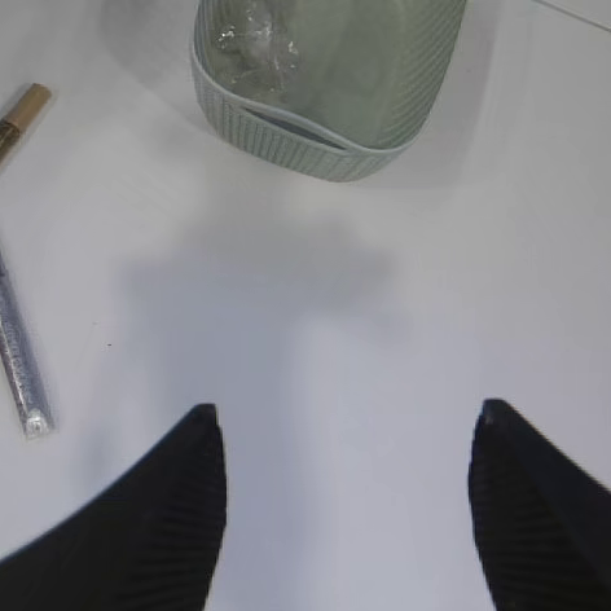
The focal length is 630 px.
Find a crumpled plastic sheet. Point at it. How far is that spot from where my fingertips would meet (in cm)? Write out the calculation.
Where the fingertips would meet: pixel (346, 419), depth ~ 12.1 cm
Crumpled plastic sheet: pixel (253, 39), depth ~ 42.5 cm
Ahead = object depth - fingertip depth = 42.5 - 12.1 = 30.4 cm
Right of the fingertips ~ -6.5 cm
Down from the fingertips ~ -19.0 cm
Total distance = sqrt(ahead**2 + right**2 + down**2) = sqrt(30.4**2 + (-6.5)**2 + (-19.0)**2) = 36.4 cm
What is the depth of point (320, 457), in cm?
41.8
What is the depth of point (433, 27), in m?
0.45
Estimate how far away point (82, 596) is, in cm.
6.3
